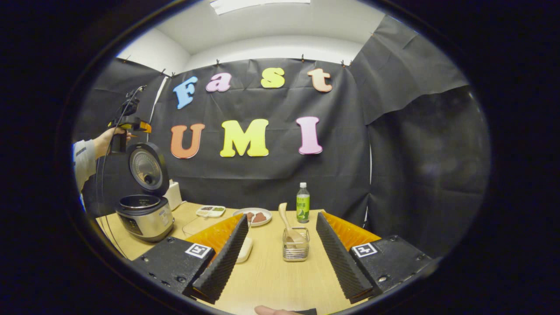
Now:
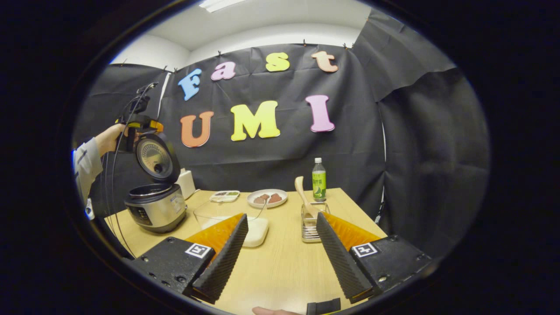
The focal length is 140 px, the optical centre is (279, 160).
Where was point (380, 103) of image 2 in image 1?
[370, 126]
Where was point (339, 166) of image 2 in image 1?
[324, 188]
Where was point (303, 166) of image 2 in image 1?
[289, 187]
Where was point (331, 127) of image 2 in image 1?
[319, 149]
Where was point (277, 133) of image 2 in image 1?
[266, 152]
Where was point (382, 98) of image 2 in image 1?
[372, 121]
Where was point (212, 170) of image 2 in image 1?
[199, 184]
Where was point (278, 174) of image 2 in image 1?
[264, 192]
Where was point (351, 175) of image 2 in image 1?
[336, 196]
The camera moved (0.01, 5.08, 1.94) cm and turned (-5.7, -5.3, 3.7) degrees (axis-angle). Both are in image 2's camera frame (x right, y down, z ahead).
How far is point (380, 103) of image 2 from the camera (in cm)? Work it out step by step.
Same point in image 1: (370, 126)
Lens distortion: too large to triangulate
Depth by eye ≈ 67.5 cm
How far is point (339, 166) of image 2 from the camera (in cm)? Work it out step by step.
Same point in image 1: (324, 188)
Lens distortion: small
Corrected for the turn = (324, 188) rotated by (5.7, 5.3, -3.7) degrees = (339, 171)
Disparity in y = 171 - 166 = 5 px, too small to triangulate
Depth by eye ≈ 85.2 cm
